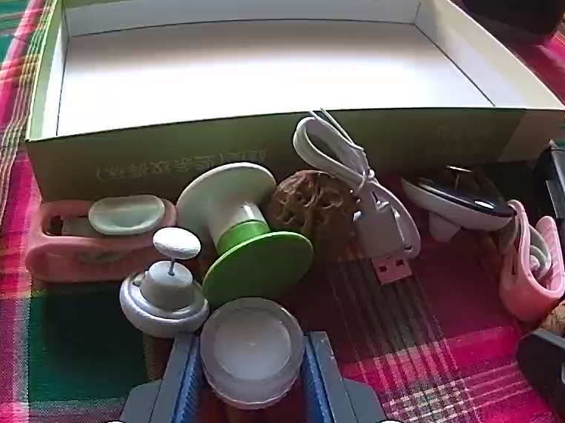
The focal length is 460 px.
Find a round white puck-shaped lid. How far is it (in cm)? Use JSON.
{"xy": [251, 351], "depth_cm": 11.4}
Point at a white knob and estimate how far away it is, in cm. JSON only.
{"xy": [167, 294], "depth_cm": 11.6}
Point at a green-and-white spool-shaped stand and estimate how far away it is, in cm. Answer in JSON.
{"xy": [243, 220], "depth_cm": 12.9}
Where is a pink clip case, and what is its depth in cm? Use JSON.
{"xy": [95, 245], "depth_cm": 12.6}
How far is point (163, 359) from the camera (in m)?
0.13
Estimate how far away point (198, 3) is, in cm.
24.3
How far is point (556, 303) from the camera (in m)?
0.13
